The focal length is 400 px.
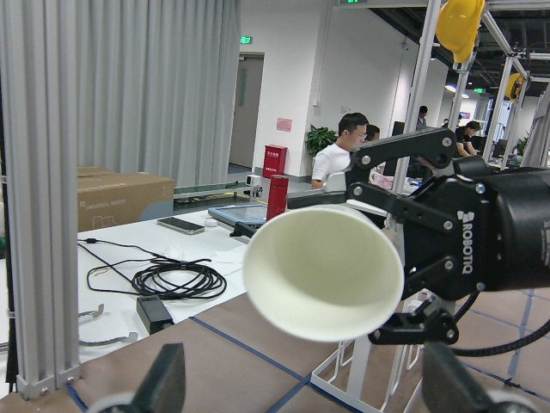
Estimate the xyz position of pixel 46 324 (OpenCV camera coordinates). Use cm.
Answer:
(-26.6, 13.5, 45.9)

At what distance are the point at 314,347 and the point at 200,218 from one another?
3.162 ft

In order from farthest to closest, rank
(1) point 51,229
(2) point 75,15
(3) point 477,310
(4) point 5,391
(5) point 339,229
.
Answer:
(3) point 477,310 > (4) point 5,391 > (1) point 51,229 > (2) point 75,15 > (5) point 339,229

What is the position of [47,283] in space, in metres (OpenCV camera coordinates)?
(-0.258, 0.085, 0.448)

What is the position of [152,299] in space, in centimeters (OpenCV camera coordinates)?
(-26.2, 19.3, 83.9)

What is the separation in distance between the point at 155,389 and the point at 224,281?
36.61 inches

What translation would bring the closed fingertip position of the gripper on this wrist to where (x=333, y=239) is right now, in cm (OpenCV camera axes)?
(2.1, -3.9, 7.6)

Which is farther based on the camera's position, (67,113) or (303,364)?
(303,364)

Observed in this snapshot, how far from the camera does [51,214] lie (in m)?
0.432

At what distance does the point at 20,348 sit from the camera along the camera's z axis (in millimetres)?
460

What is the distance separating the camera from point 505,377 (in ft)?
2.145

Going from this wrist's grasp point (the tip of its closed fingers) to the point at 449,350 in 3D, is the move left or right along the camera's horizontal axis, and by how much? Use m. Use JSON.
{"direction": "right", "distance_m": 0.047}

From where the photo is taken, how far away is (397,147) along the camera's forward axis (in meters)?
0.258

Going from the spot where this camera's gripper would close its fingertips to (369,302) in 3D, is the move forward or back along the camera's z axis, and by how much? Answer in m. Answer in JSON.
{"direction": "forward", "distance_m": 0.066}

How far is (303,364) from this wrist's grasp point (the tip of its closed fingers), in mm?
492

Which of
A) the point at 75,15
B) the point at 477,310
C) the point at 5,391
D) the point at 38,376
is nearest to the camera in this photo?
the point at 75,15

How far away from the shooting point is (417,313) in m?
0.275

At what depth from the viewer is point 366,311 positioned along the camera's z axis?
223 mm

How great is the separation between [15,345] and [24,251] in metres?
0.137

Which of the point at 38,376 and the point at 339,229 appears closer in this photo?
the point at 339,229

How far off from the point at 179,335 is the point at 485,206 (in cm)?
53.3

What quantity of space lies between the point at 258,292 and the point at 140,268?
0.896 metres

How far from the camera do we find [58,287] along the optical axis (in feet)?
1.510

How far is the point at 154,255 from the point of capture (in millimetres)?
1135

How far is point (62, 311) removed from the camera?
472 mm

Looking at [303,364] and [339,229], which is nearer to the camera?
[339,229]
